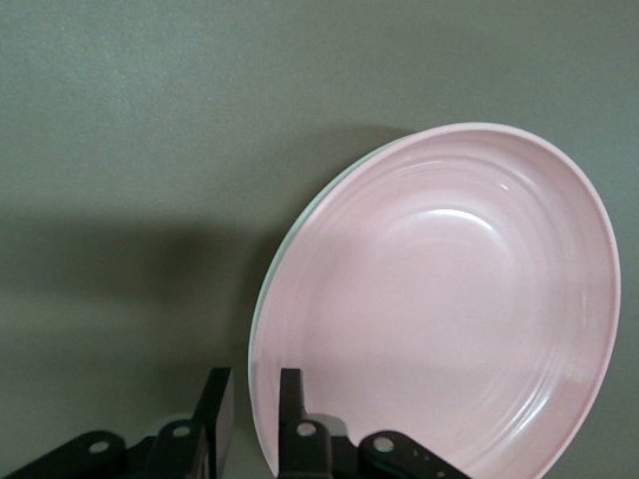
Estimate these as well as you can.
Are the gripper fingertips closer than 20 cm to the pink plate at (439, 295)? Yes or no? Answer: yes
